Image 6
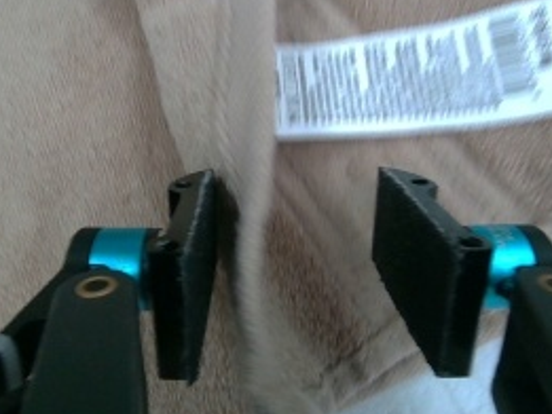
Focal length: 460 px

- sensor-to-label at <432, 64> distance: 0.13 metres
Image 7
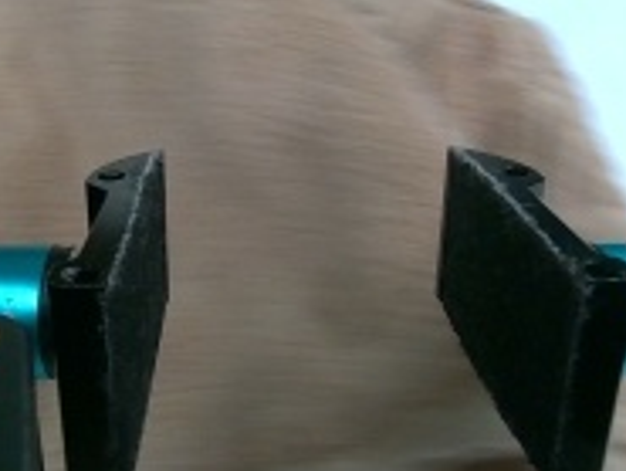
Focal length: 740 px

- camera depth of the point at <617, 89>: 0.29 metres
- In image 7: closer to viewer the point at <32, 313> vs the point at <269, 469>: the point at <32, 313>
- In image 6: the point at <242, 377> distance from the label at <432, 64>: 0.10 metres
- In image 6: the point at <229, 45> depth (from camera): 0.13 metres
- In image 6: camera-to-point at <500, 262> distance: 0.08 metres
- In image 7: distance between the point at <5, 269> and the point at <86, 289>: 0.01 metres
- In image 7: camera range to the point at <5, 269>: 0.08 metres
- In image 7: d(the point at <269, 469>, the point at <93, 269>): 0.12 metres
